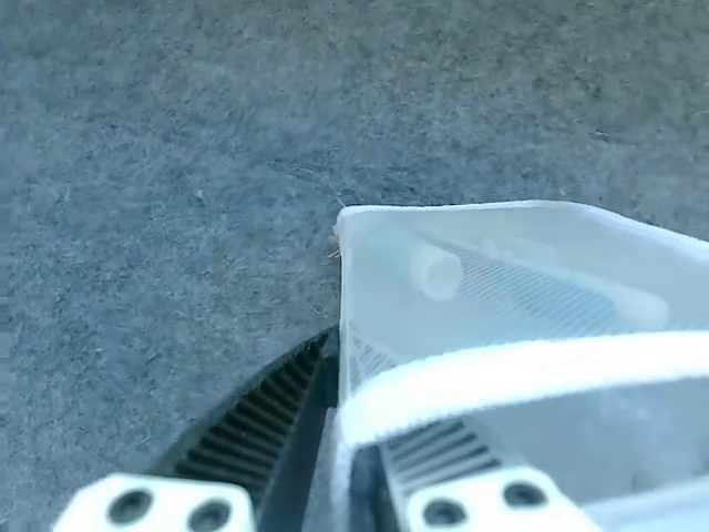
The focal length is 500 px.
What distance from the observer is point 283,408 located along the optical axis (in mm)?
105

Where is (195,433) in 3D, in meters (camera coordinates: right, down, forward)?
(-0.030, 0.031, 0.094)

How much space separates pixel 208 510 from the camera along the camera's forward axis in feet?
0.243

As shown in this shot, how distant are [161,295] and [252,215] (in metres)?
0.072

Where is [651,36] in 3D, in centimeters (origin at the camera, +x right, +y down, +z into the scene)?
(17.9, -13.9, 30.1)

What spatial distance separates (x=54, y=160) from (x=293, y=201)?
0.522 feet

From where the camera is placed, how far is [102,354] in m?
0.296

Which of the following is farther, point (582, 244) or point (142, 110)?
point (142, 110)

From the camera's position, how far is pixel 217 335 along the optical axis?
291mm

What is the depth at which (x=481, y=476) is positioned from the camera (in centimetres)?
8.0

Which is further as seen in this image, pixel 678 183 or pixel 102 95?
pixel 102 95

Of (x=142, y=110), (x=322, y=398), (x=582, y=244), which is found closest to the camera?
(x=322, y=398)

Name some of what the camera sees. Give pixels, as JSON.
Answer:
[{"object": "pouch", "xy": [522, 300]}]

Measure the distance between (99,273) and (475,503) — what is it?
0.291 metres

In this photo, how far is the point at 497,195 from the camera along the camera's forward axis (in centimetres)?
29.0

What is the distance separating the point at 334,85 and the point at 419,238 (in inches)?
4.75

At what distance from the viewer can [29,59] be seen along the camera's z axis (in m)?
0.339

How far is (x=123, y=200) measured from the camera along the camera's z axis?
0.313 m
